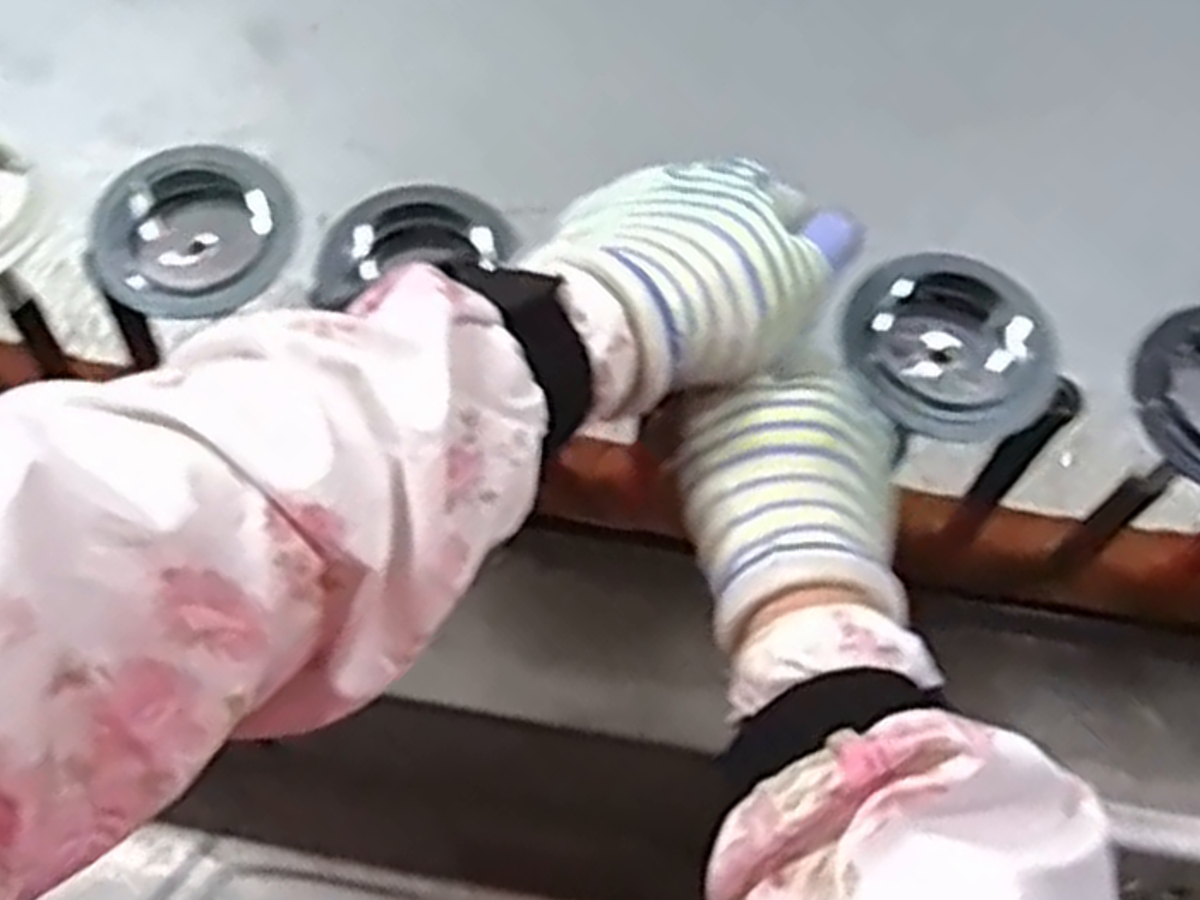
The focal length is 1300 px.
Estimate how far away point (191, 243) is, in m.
0.52
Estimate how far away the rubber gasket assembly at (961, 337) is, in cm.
48.7
